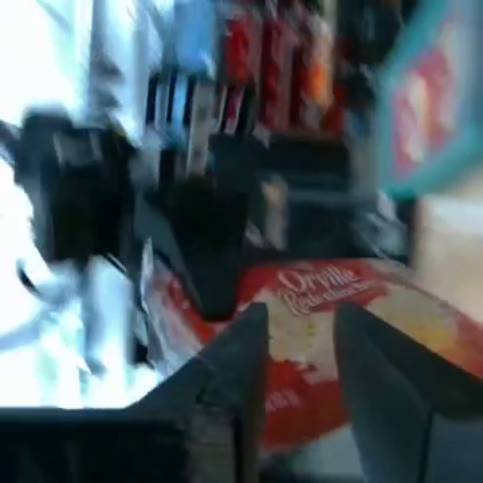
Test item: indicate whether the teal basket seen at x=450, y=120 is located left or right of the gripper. right
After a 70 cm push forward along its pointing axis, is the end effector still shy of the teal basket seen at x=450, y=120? no
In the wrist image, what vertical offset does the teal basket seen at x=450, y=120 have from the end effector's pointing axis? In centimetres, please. up 2.1
